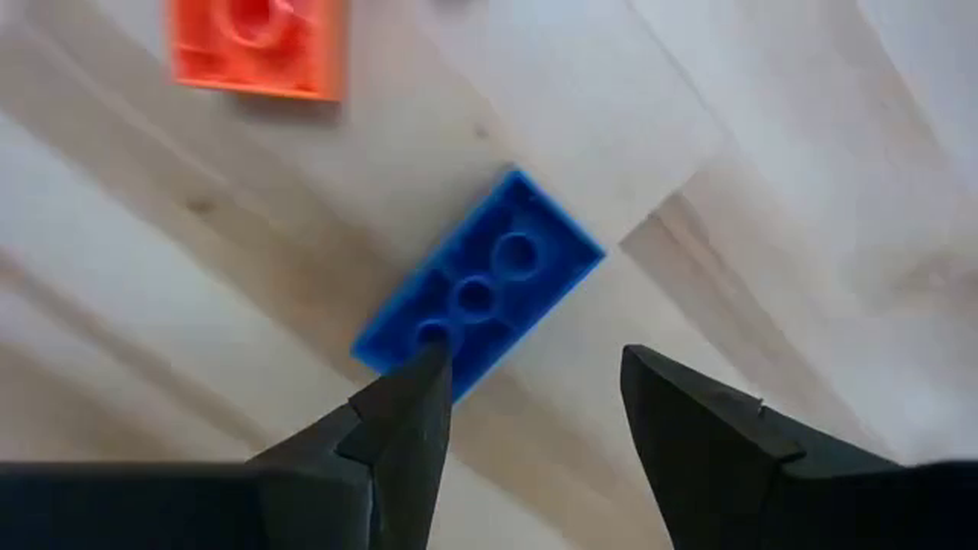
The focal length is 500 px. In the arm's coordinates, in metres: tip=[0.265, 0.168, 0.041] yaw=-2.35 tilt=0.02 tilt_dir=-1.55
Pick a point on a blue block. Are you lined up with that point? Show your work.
Blue block: pixel (482, 291)
Spot straight below the gripper: (533, 314)
Gap right in the picture ≈ -0.014 m
Gap up in the picture ≈ 0.007 m
Picture right, in the arm's axes = (cos(yaw), sin(yaw)) = (cos(-2.35), sin(-2.35)) = (-0.703, -0.711)
Picture up, in the arm's axes = (-sin(yaw), cos(yaw)) = (0.711, -0.703)
Move = gap right × picture right + gap up × picture up = -0.014 × (-0.703, -0.711) + 0.007 × (0.711, -0.703) = (0.015, 0.005) m
Goal = tip + move = (0.265, 0.168) + (0.015, 0.005) = (0.280, 0.173) m
Length of the move = √(0.015² + 0.005²) = 0.016 m
Lined up (within 0.02 m)? 0.016 < 0.02, so yes
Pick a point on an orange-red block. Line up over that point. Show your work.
Orange-red block: pixel (257, 45)
Spot straight below the gripper: (533, 314)
Gap right in the picture ≈ -0.063 m
Gap up in the picture ≈ 0.065 m
Picture right, in the arm's axes = (cos(yaw), sin(yaw)) = (cos(-2.35), sin(-2.35)) = (-0.703, -0.711)
Picture up, in the arm's axes = (-sin(yaw), cos(yaw)) = (0.711, -0.703)
Move = gap right × picture right + gap up × picture up = -0.063 × (-0.703, -0.711) + 0.065 × (0.711, -0.703) = (0.091, -0.001) m
Goal = tip + move = (0.265, 0.168) + (0.091, -0.001) = (0.356, 0.167) m
Length of the move = √(0.091² + (-0.001)²) = 0.091 m
Lined up already (within 0.02 m)? 0.091 ≥ 0.02, so no
